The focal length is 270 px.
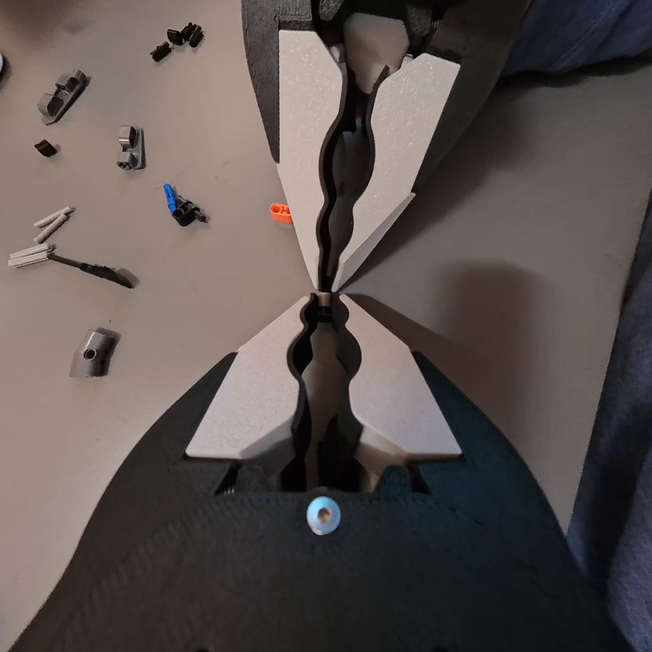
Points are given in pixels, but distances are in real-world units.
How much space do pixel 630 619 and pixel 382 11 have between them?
9.57 inches

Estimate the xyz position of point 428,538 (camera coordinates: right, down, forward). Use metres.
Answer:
(0.017, 0.036, 0.046)

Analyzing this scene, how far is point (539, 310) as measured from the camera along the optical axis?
0.506 feet

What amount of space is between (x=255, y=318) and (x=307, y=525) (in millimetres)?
123

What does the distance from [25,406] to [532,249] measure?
303mm

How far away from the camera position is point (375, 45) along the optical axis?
0.105 meters

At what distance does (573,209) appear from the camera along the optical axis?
6.64 inches

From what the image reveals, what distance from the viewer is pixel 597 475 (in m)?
0.131

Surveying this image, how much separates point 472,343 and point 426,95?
0.116 m

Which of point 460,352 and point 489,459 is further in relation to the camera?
point 460,352

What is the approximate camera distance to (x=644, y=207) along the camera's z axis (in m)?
0.167

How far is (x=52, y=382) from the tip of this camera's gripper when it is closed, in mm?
160

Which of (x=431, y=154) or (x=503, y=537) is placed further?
(x=431, y=154)

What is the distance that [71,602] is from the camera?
43 mm

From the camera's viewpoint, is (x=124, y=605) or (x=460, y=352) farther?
(x=460, y=352)

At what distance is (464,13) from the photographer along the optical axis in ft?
0.278

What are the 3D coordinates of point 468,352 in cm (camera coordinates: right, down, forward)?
(7.8, 1.5, 15.0)

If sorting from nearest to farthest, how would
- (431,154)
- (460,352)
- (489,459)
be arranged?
(489,459)
(431,154)
(460,352)

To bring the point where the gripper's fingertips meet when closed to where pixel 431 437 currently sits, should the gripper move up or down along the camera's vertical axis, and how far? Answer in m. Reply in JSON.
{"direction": "down", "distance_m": 0.043}

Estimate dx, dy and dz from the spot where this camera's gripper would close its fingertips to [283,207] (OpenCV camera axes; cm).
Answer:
(-2.6, -5.7, 1.7)

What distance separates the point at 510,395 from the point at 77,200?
29.1cm

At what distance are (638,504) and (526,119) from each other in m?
0.225

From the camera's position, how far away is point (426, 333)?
154 millimetres

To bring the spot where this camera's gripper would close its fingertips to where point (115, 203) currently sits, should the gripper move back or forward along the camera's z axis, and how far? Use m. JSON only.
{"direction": "forward", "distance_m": 0.029}

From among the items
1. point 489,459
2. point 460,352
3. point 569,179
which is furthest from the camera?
point 569,179

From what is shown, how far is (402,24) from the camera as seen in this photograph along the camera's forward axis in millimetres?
98

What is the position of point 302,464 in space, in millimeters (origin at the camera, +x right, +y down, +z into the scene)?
(-12, 70, 139)
